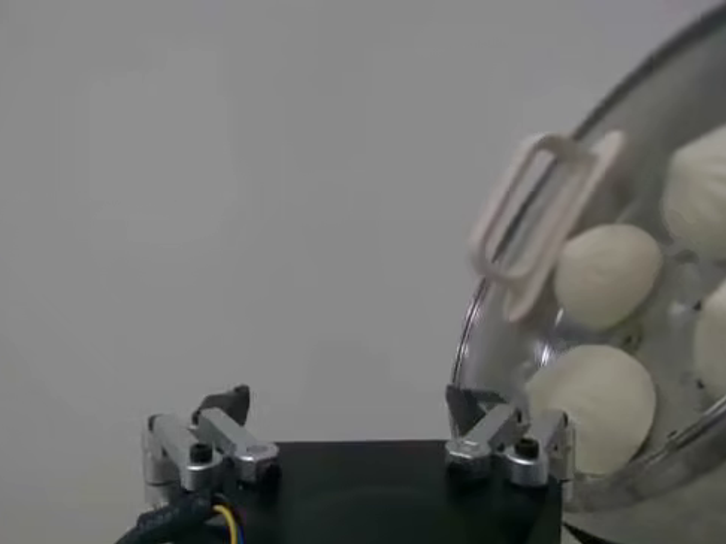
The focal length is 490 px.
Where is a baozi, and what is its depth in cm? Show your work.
Position in the image: (608, 275)
Edge pixels: (565, 311), (644, 232)
Size in the image = √((644 - 565)² + (311 - 232)²) = 112 px
Actual size ≈ 7.4 cm
Distance from the camera = focal length · actual size / size in the image = 490 · 7.4 / 112 = 32.4 cm
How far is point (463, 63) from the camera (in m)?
0.571
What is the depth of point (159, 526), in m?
0.134
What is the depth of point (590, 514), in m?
0.222
